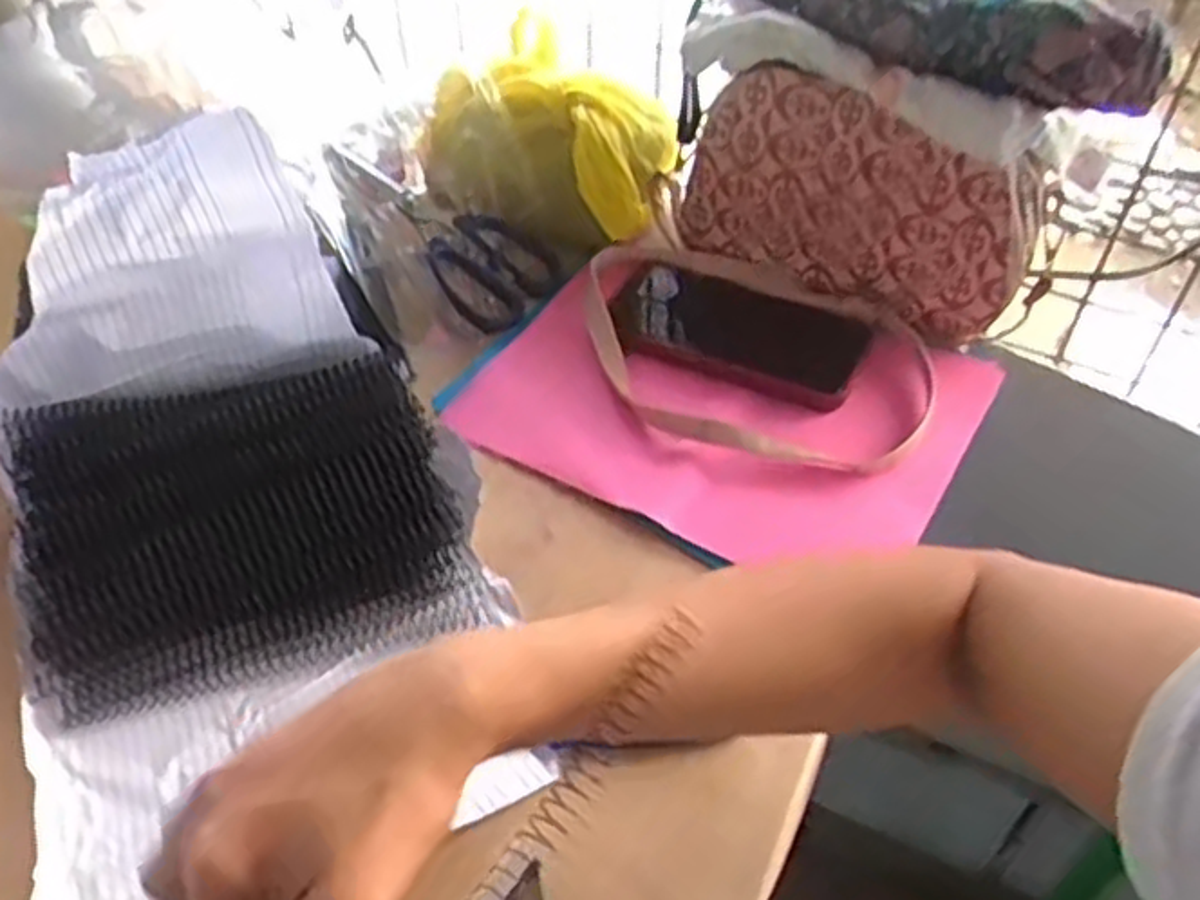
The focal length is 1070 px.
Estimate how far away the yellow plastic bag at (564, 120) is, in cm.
72.3
